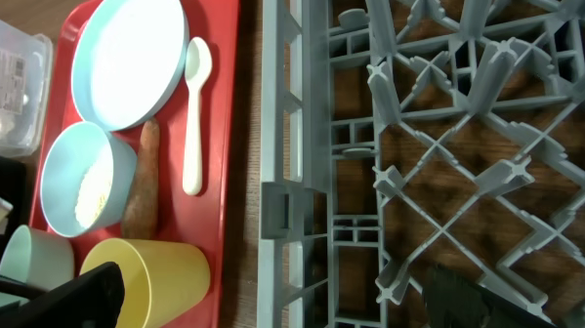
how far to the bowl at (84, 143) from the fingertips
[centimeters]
34.1 centimeters
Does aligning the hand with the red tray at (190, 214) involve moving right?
no
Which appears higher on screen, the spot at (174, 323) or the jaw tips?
the jaw tips
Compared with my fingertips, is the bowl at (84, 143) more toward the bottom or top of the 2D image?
top
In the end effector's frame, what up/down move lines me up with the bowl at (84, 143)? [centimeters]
5.6 centimeters down
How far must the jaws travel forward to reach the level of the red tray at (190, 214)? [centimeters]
18.6 centimeters
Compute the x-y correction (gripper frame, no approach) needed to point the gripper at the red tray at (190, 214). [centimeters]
8.1 centimeters left / 10.1 centimeters down
